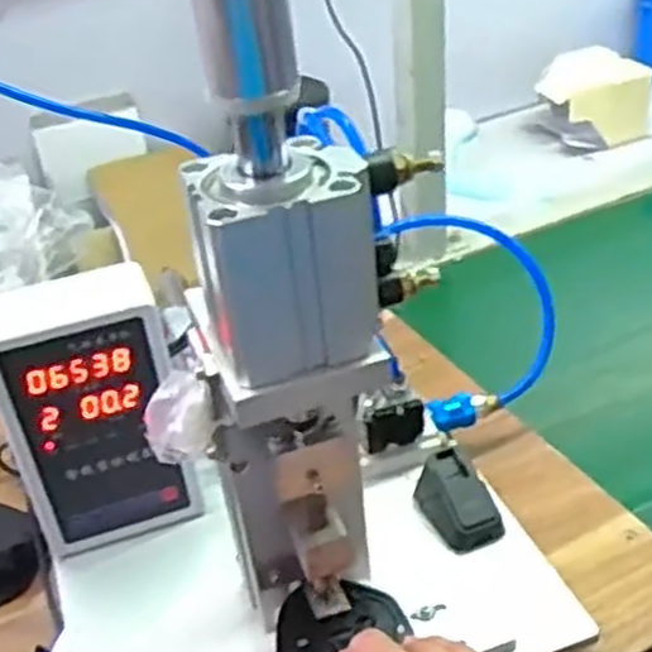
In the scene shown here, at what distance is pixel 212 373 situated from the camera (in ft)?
1.41

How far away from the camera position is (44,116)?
3.424ft

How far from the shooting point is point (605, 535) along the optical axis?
2.133ft

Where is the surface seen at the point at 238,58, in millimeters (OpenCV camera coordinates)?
(-32, -96, 356)

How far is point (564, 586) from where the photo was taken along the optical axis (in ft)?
1.93

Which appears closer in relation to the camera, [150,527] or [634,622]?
[634,622]

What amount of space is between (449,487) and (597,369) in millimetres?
499

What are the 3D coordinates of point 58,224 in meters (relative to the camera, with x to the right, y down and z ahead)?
(-0.264, -0.099, 0.965)

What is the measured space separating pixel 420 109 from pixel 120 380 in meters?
0.49

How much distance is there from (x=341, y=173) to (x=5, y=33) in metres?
0.76

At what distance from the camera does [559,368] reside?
42.09 inches

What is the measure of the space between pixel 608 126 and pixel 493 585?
0.81 metres

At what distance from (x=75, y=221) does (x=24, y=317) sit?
38.8 cm

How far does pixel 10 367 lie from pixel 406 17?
1.757 ft

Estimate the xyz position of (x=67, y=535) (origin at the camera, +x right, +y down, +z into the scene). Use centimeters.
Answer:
(-17.5, 14.2, 64.5)

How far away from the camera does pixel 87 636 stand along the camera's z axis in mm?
596

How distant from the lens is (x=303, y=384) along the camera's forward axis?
1.356 feet

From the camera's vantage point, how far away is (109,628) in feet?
1.98

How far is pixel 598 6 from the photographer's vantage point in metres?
1.34
